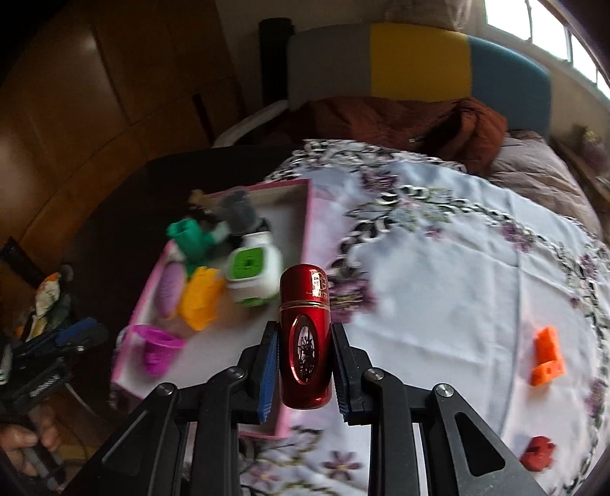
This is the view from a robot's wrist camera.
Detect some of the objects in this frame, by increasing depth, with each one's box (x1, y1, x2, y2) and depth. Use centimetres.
purple oval object: [133, 324, 186, 376]; 18.6 cm
white and green toy: [226, 231, 283, 307]; 20.0 cm
green plastic object: [231, 247, 264, 279]; 20.6 cm
yellow plastic object: [178, 267, 225, 331]; 20.6 cm
purple oval object: [154, 262, 186, 318]; 23.0 cm
green plastic object: [167, 219, 215, 275]; 25.6 cm
pink shallow box: [111, 179, 312, 438]; 31.5 cm
brown blanket: [267, 97, 507, 176]; 40.1 cm

